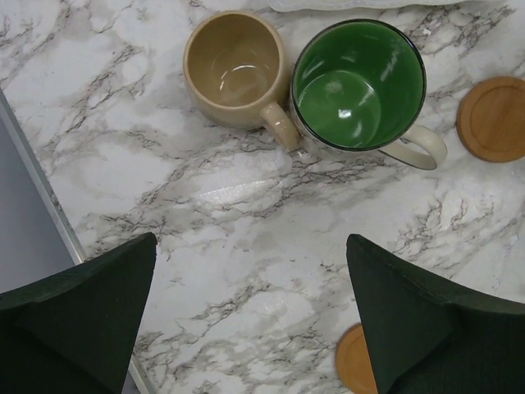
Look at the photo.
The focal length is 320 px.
Q: Numbering the items starting from the image's right edge, which gets number 1, the beige mug at x=235, y=65 or the green-inside mug at x=358, y=89?
[a] the beige mug [b] the green-inside mug
A: [b] the green-inside mug
Q: If the beige mug at x=235, y=65 and the green-inside mug at x=358, y=89 were packed into a tray keeping their left-to-right order from the photo, which end would the green-inside mug at x=358, y=89 go in, left or right?
[a] left [b] right
A: [b] right
